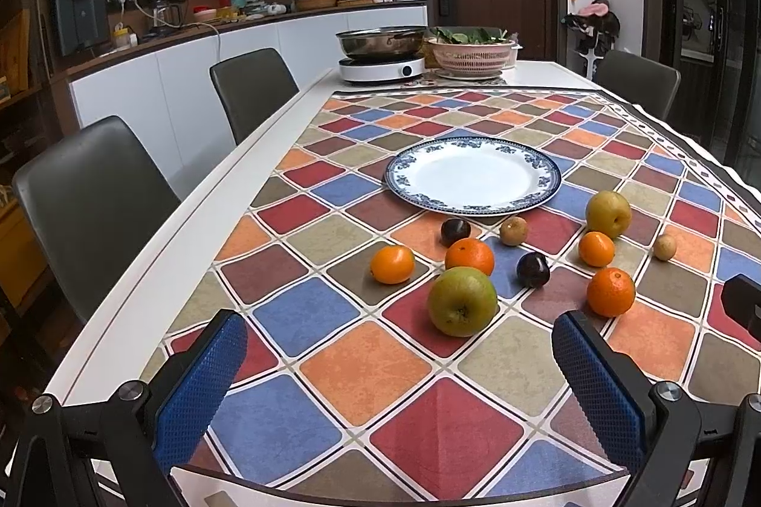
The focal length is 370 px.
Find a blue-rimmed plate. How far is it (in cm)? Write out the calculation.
Pixel: (482, 177)
Endpoints: (384, 176), (561, 176)
Size in the image = 561 - 384 = 177 px
Physical size: about 21.6 cm
Depth = focal length * physical size / size in the image = 370 * 21.6 / 177 = 45.2 cm
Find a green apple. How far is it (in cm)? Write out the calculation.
Pixel: (462, 300)
Endpoints: (436, 327), (487, 276)
Size in the image = sqrt((487 - 436)^2 + (327 - 276)^2) = 72 px
Physical size: about 4.8 cm
Depth = focal length * physical size / size in the image = 370 * 4.8 / 72 = 24.7 cm
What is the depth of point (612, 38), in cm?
187.0
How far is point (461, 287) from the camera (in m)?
0.235
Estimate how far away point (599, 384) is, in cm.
7.5
